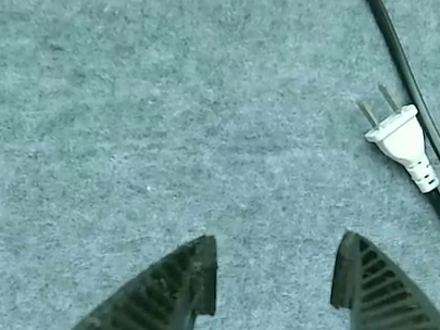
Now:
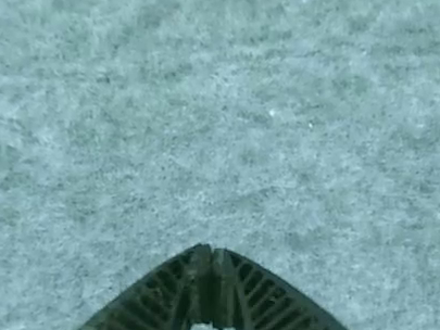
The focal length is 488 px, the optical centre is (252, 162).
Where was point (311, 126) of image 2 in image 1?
[175, 198]
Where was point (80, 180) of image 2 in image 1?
[15, 225]
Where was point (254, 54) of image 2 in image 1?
[140, 146]
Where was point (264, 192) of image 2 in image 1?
[141, 240]
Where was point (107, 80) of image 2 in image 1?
[35, 157]
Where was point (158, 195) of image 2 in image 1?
[69, 238]
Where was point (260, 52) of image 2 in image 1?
[144, 145]
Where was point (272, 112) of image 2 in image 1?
[149, 187]
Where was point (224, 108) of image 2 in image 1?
[117, 181]
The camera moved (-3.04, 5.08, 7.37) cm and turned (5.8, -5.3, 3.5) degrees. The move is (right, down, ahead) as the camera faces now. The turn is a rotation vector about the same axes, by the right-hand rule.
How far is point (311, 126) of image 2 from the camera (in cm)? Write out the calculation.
Same point in image 1: (175, 198)
Lens distortion: small
Corrected for the turn = (175, 198) rotated by (-5.8, 5.3, -3.5) degrees = (224, 251)
Shift in y = 251 - 126 = 125 px
Pixels from centre = 251 - 162 = 89 px
Depth = (focal length * move down - pixels from centre * move ahead) / shift = (488 * 5.08 - 89 * 7.37) / 125 = (2479.04 - 655.93) / 125 = 1823.11 / 125 = 14.6 cm
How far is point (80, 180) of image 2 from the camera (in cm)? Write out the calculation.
Same point in image 1: (15, 225)
Lens distortion: small
Corrected for the turn = (15, 225) rotated by (-5.8, 5.3, -3.5) degrees = (70, 285)
Shift in y = 285 - 180 = 105 px
Pixels from centre = 285 - 162 = 123 px
Depth = (focal length * move down - pixels from centre * move ahead) / shift = (488 * 5.08 - 123 * 7.37) / 105 = (2479.04 - 906.51) / 105 = 1572.53 / 105 = 15.0 cm
